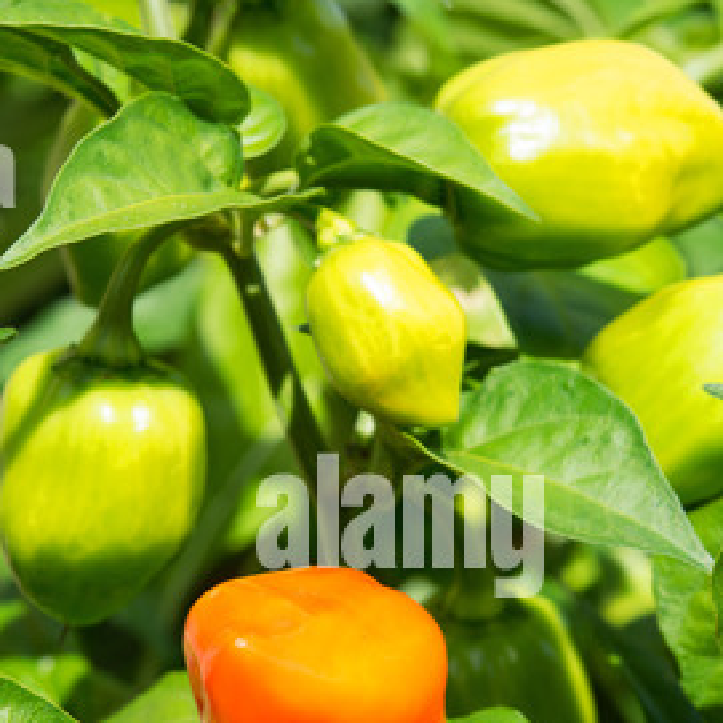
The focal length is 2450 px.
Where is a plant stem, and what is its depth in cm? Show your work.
Position in the image: (278, 364)
Opposite edges: (230, 249), (316, 484)
Size in pixels = √((316 - 230)² + (484 - 249)²) = 250 px
Actual size ≈ 4.1 cm
Distance = focal length · actual size / size in pixels = 2450 · 4.1 / 250 = 40.2 cm
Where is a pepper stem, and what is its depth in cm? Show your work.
Position in the image: (121, 308)
Opposite edges: (102, 361), (156, 228)
Size in pixels = √((156 - 102)² + (361 - 228)²) = 144 px
Actual size ≈ 2.3 cm
Distance = focal length · actual size / size in pixels = 2450 · 2.3 / 144 = 39.1 cm
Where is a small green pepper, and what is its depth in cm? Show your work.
Position in the image: (385, 326)
Opposite edges: (324, 212), (438, 425)
Size in pixels = √((438 - 324)² + (425 - 212)²) = 242 px
Actual size ≈ 3.6 cm
Distance = focal length · actual size / size in pixels = 2450 · 3.6 / 242 = 36.4 cm
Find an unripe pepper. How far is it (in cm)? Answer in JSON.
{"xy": [588, 150], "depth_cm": 39.3}
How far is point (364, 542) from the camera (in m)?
0.406
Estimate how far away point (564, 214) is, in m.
0.396
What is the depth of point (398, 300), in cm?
35.8
